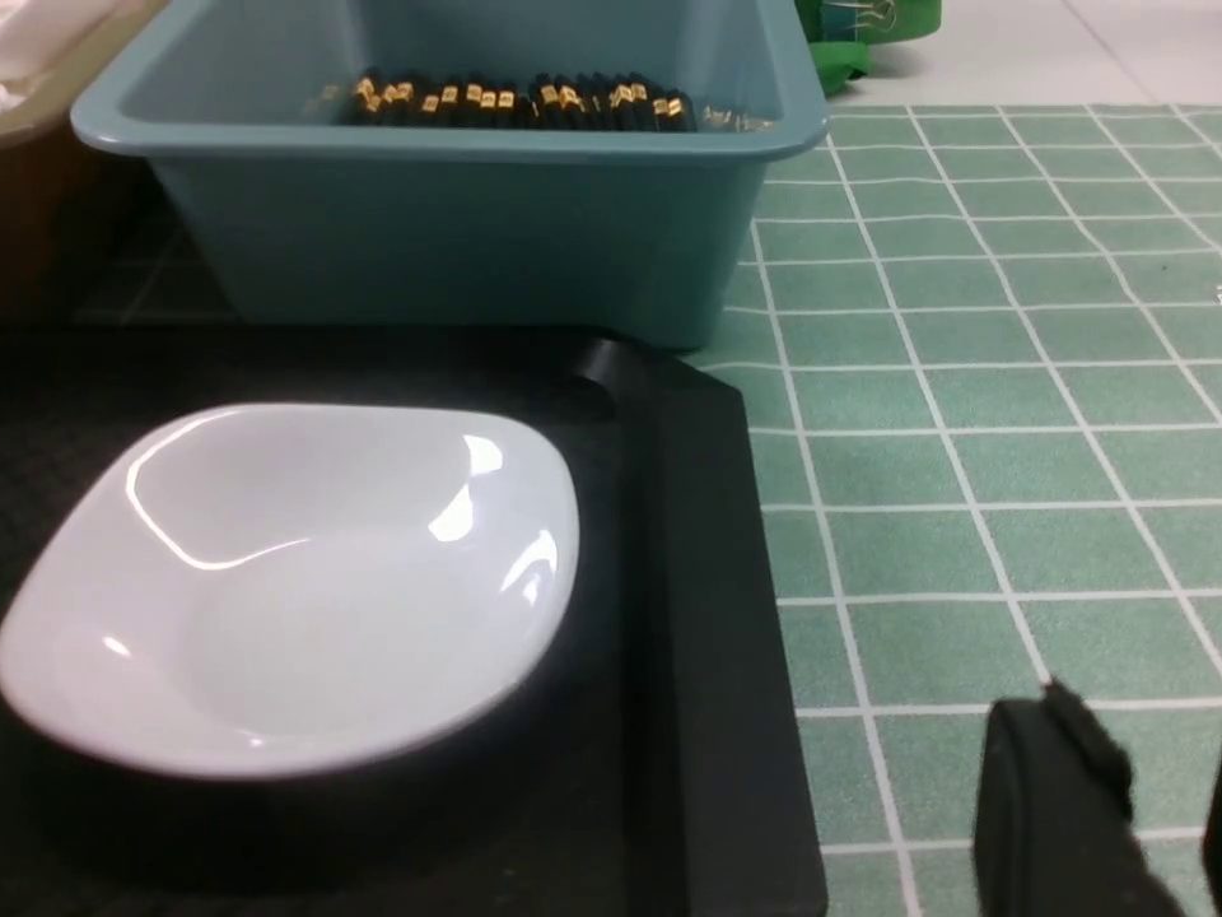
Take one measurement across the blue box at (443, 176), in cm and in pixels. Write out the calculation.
Physical span ≈ 18.3 cm
Opposite edges: (157, 176), (764, 176)
Apparent span = 764 - 157 = 607 px
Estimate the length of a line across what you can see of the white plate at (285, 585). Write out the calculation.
Physical span ≈ 12.9 cm
Opposite edges: (19, 592), (572, 592)
Apparent span = 572 - 19 = 553 px
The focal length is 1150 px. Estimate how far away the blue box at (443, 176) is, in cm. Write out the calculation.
Depth = focal length * physical span / apparent span = 1150 * 18.3 / 607 = 34.7 cm
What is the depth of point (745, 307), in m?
0.46
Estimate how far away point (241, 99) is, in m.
0.46
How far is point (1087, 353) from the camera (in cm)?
44.4
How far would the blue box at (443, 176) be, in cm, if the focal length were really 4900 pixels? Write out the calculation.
Depth = focal length * physical span / apparent span = 4900 * 18.3 / 607 = 147.7 cm
